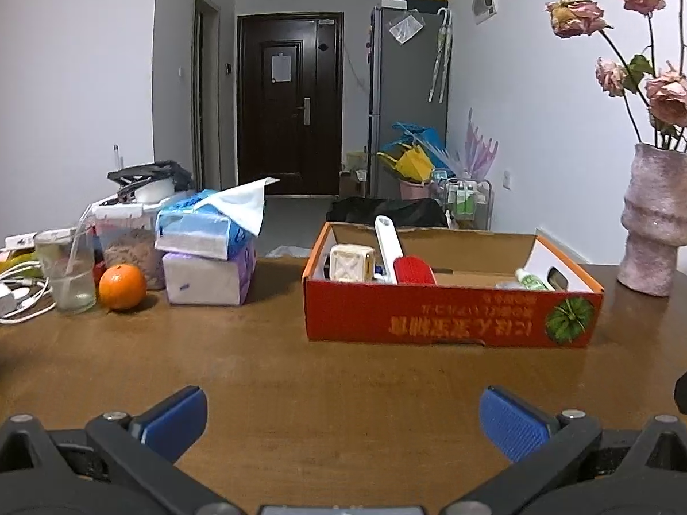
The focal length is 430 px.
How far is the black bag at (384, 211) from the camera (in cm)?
167.5
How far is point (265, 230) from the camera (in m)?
3.471
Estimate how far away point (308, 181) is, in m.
4.754
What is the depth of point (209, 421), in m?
0.327
